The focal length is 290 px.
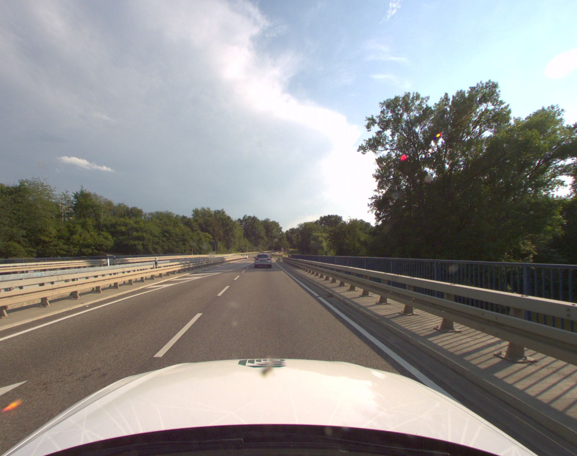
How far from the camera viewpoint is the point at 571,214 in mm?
65287

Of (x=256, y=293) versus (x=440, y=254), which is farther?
(x=440, y=254)

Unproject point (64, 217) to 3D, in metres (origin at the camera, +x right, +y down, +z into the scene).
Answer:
(-56.65, -2.74, 66.64)

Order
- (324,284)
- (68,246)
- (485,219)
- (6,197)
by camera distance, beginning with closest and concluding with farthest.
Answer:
1. (324,284)
2. (485,219)
3. (6,197)
4. (68,246)

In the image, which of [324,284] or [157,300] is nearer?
[157,300]

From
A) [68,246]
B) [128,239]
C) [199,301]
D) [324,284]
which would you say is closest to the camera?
[199,301]

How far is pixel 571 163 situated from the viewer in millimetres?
58040

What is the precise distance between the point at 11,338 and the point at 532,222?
59.7 meters

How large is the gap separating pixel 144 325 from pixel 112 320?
3.55 ft

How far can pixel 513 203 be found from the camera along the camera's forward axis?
53.3 meters

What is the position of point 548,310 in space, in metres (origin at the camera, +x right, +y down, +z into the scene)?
(2.87, 0.93, 3.49)

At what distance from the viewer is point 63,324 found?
18.4 feet

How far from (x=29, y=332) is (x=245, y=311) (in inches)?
180

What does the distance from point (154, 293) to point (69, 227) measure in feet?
232

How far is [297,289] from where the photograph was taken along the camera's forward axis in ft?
38.3

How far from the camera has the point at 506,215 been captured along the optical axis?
161ft

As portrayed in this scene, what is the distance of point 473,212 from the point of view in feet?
161

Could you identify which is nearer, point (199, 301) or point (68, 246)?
point (199, 301)

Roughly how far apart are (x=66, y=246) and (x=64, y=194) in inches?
811

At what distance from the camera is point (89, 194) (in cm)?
7127

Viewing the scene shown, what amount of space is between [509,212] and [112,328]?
57.6 m

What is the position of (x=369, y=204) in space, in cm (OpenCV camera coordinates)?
(1344, -380, 5186)

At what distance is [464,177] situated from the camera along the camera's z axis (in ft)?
161
